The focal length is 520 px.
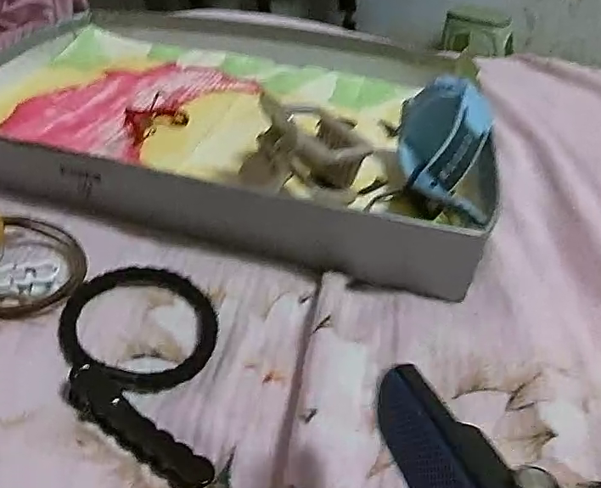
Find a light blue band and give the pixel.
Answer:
(447, 147)

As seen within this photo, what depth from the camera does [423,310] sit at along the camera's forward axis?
0.200 metres

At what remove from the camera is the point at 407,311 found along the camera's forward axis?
0.199 m

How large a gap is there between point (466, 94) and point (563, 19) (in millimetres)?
2100

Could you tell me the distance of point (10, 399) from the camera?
14.2 centimetres

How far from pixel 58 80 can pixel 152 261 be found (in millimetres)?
247

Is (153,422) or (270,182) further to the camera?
(270,182)

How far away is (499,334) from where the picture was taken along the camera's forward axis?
0.617 feet

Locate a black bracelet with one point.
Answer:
[142, 329]

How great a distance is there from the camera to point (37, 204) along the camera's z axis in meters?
0.235

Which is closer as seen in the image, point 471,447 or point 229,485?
point 471,447

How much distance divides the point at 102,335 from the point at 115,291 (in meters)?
0.022

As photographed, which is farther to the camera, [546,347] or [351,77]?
[351,77]

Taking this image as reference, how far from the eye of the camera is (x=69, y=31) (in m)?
0.415

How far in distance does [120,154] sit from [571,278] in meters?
0.248

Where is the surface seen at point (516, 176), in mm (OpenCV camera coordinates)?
(133, -38, 295)

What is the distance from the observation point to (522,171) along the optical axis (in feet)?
0.984

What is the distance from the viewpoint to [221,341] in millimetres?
183

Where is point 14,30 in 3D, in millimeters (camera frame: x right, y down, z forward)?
(-523, -410, 818)
